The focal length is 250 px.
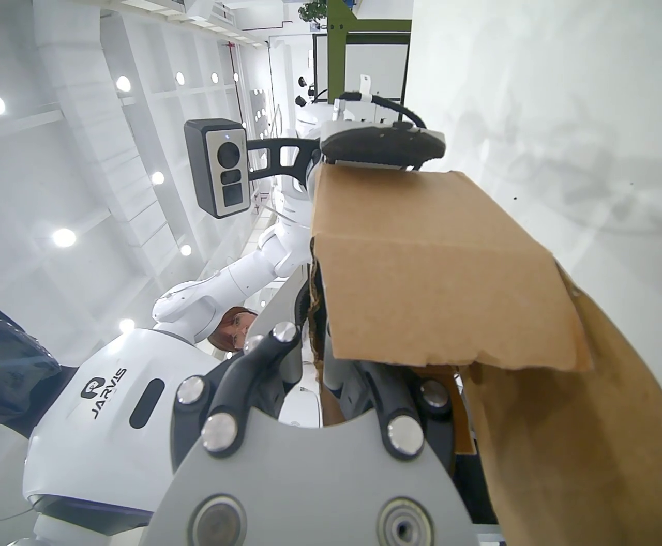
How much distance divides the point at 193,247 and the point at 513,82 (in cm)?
536.5

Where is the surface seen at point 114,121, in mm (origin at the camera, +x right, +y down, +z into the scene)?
(-3120, -2039, 3376)

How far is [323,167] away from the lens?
126mm

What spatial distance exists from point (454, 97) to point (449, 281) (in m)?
0.350

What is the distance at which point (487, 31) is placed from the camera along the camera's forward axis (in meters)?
0.227

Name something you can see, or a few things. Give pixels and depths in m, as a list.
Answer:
- carton [429,270]: 0.069 m

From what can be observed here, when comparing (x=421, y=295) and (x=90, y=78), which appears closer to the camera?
(x=421, y=295)

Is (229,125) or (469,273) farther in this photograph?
(229,125)

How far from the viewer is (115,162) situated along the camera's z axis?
3443 mm

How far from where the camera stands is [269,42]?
5.211 meters

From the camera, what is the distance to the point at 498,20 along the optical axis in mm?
208

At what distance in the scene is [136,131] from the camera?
381.5 cm

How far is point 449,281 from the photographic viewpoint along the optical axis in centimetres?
6.8

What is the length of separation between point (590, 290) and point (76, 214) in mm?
4770

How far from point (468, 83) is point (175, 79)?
18.243 feet

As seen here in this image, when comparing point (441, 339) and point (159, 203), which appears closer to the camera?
point (441, 339)

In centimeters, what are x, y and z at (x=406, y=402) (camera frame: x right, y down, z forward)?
(2.1, 3.6, 6.1)

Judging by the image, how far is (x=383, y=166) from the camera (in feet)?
0.414
